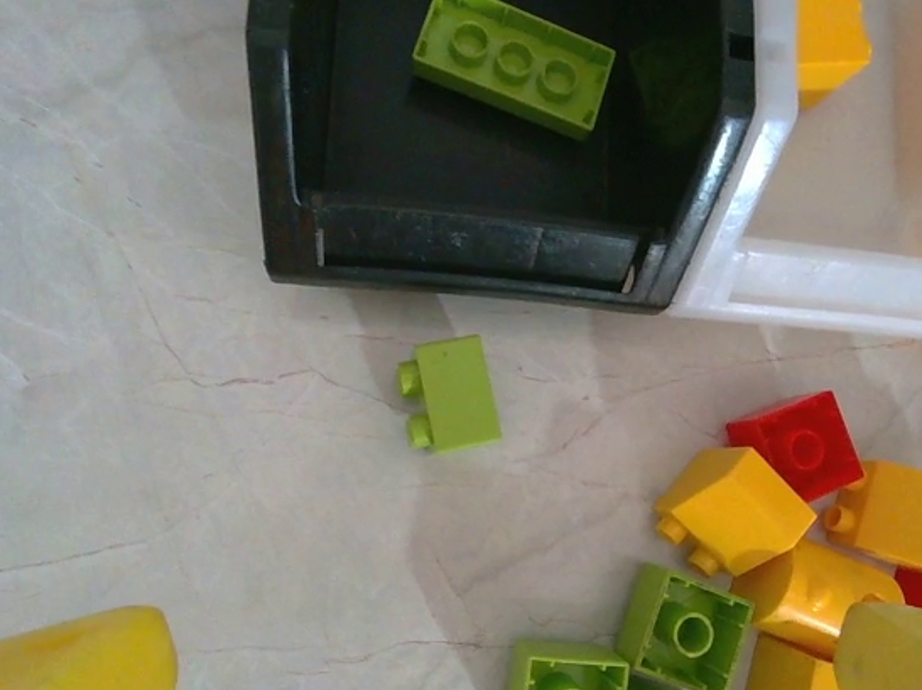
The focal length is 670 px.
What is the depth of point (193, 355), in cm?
20.5
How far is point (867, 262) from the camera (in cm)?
20.5
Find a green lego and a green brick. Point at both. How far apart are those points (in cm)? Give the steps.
Green lego: pixel (483, 49), depth ~ 22.0 cm
Green brick: pixel (683, 631), depth ~ 21.1 cm
Gap across the image ~ 20.1 cm
Depth gap = 22.0 - 21.1 = 0.9 cm
Distance = sqrt(gap across the image**2 + depth gap**2) = sqrt(20.1**2 + 0.9**2) = 20.1 cm
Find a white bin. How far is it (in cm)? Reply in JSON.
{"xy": [900, 220], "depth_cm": 25.5}
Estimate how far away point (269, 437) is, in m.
0.207
